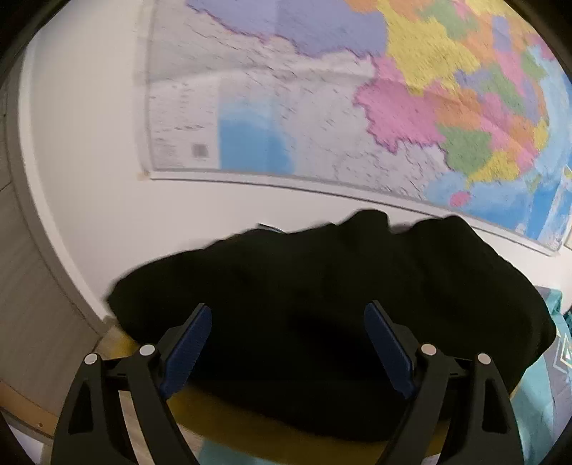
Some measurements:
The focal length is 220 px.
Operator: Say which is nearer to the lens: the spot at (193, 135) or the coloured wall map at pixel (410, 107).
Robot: The coloured wall map at pixel (410, 107).
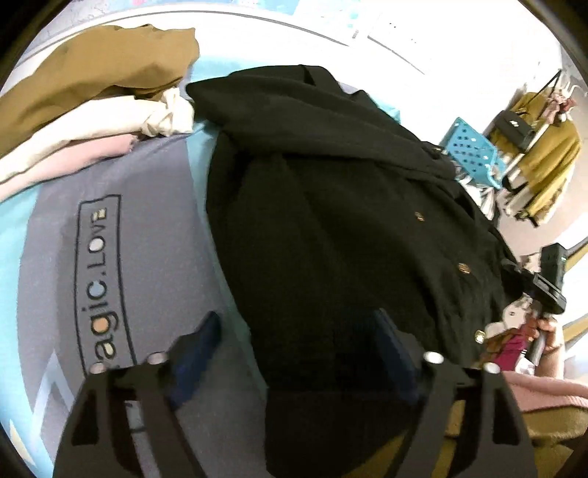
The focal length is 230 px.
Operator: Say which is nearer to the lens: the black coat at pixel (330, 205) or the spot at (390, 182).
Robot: The black coat at pixel (330, 205).
